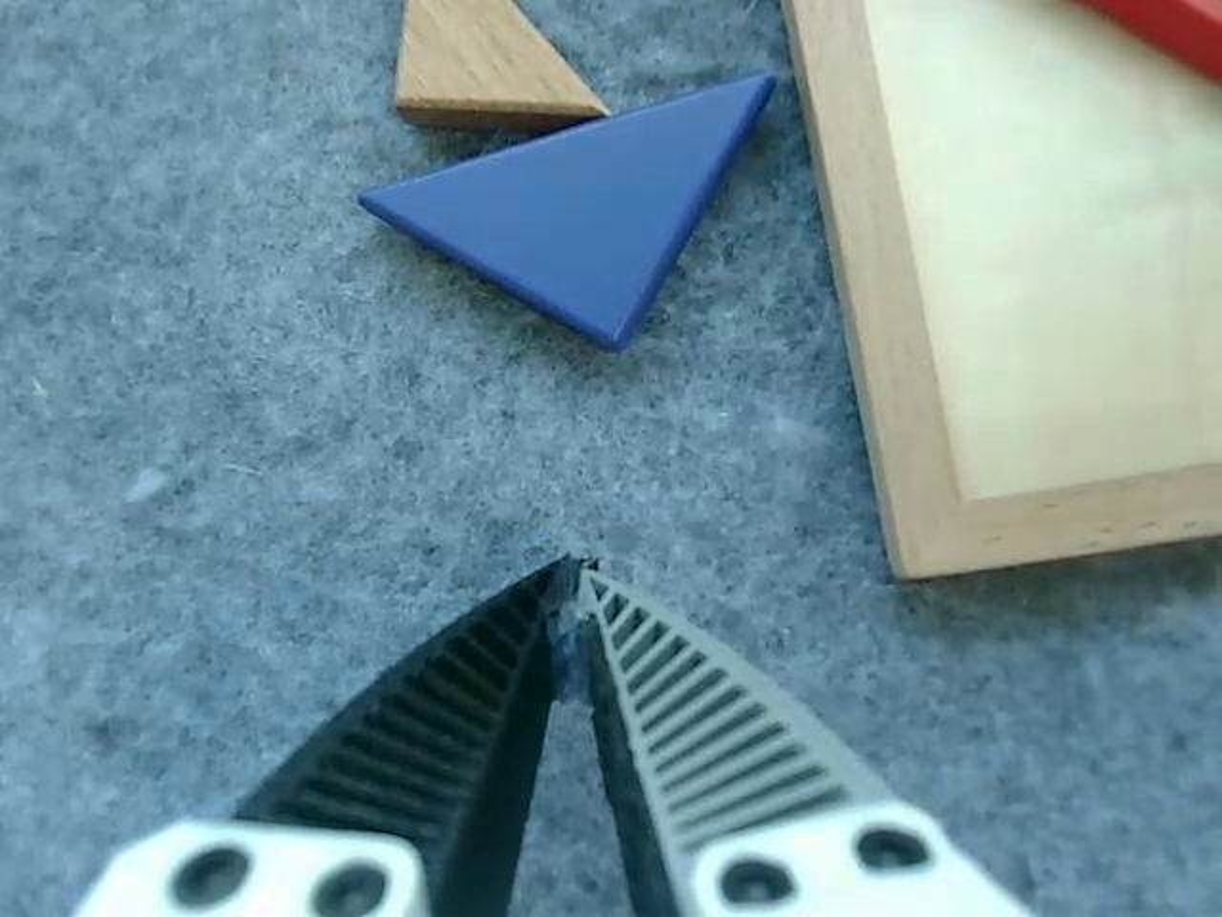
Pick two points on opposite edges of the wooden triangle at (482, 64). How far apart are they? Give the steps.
Physical size ≈ 2.7 cm
Endpoints: (397, 62), (572, 67)
Apparent size = √((572 − 397)² + (67 − 62)²) = 175 px
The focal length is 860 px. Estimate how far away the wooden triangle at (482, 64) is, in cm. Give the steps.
Depth = focal length × physical size / apparent size = 860 × 2.7 / 175 = 13.3 cm
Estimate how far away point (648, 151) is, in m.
0.127
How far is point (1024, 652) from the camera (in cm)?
12.5
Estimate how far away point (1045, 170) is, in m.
0.126
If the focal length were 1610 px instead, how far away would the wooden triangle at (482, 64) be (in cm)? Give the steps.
Depth = focal length × physical size / apparent size = 1610 × 2.7 / 175 = 24.8 cm
